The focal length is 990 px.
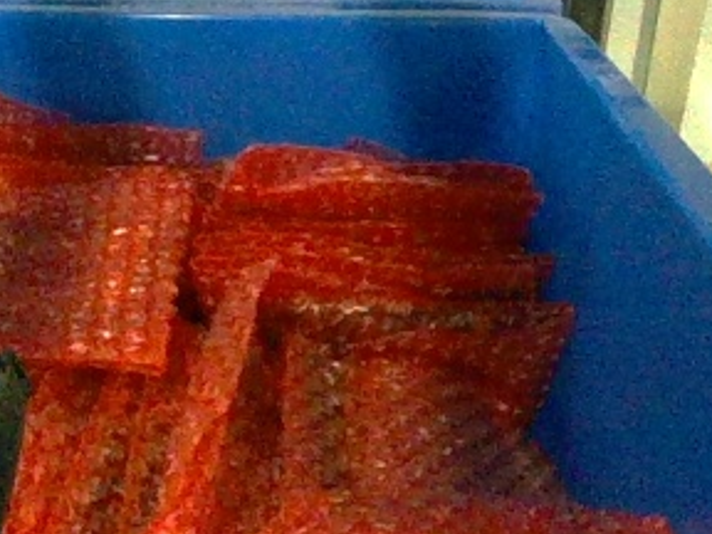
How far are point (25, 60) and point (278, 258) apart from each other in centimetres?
19.4

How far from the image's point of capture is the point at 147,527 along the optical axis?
0.28m

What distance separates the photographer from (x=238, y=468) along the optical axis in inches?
11.86

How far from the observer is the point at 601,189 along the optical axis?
361 millimetres

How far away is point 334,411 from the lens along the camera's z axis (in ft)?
1.15

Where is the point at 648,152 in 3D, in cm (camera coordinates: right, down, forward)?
(9.5, -3.8, 32.4)

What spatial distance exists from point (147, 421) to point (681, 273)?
172 millimetres

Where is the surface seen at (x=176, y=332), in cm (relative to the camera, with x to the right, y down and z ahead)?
(-6.7, 2.4, 37.2)

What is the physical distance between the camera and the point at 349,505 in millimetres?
308

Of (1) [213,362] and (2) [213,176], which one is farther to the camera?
(2) [213,176]

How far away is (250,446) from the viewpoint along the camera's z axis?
0.31m

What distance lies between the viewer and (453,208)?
0.42m

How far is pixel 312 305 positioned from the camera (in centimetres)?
38.8

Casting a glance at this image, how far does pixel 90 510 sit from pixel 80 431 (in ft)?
0.12

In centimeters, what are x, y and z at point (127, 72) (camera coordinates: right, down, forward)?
(-11.5, -9.8, 49.1)

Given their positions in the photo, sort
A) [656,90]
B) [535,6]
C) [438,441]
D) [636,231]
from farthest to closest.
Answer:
1. [656,90]
2. [535,6]
3. [438,441]
4. [636,231]

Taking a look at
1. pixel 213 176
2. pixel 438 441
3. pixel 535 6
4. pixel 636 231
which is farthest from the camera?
pixel 535 6

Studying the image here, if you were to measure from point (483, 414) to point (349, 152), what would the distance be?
121mm

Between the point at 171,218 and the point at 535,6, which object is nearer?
the point at 171,218

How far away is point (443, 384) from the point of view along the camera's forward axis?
39.6cm

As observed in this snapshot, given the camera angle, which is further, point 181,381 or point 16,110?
point 16,110

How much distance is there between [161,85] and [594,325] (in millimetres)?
253

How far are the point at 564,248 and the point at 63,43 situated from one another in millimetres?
264
